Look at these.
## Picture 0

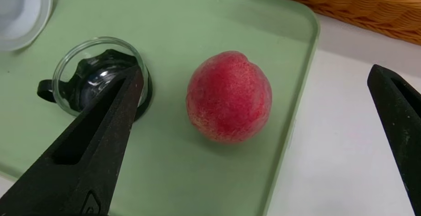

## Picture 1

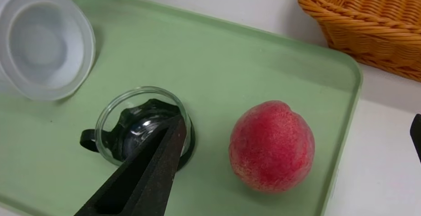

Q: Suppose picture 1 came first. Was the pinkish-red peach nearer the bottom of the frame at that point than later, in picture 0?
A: yes
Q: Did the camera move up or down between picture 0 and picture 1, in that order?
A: up
